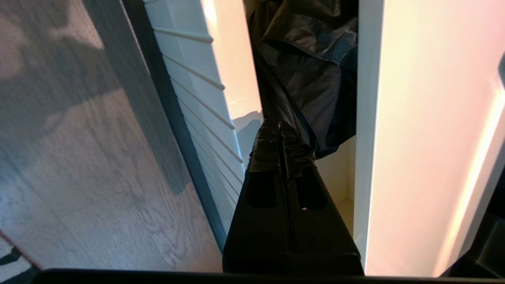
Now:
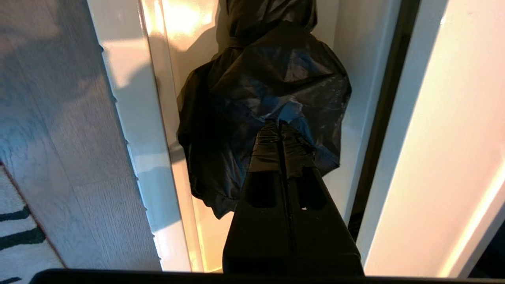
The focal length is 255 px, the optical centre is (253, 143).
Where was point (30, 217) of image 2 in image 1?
[21, 259]
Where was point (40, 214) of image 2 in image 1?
[31, 253]
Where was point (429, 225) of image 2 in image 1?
[428, 183]
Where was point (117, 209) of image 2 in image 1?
[112, 230]
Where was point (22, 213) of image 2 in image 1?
[12, 256]
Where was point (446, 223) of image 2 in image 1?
[446, 176]
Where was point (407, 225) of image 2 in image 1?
[404, 188]
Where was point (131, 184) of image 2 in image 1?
[121, 202]
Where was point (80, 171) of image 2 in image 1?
[63, 200]
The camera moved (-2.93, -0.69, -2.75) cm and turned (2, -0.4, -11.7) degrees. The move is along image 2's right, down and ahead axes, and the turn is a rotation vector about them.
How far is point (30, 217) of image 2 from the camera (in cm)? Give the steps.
In image 1: (21, 259)
Lens distortion: small
Without the rotation = (21, 259) rotated by (-2, 0.4, 11.7) degrees = (2, 219)
Parallax in x = 2 − 30 = -28 px
Pixels from centre = 2 − 253 = -251 px
Depth = (focal length × move right − pixels from centre × move ahead) / parallax = (255 × (-2.93) − (-251) × (-2.75)) / (-28) = (-747.15 − 690.25) / (-28) = -1437.4 / (-28) = 51.3 cm
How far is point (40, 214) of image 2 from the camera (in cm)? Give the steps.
In image 1: (31, 253)
Lens distortion: small
Without the rotation = (31, 253) rotated by (-2, 0.4, 11.7) degrees = (13, 215)
Parallax in x = 13 − 40 = -27 px
Pixels from centre = 13 − 253 = -240 px
Depth = (focal length × move right − pixels from centre × move ahead) / parallax = (255 × (-2.93) − (-240) × (-2.75)) / (-27) = (-747.15 − 660) / (-27) = -1407.15 / (-27) = 52.1 cm
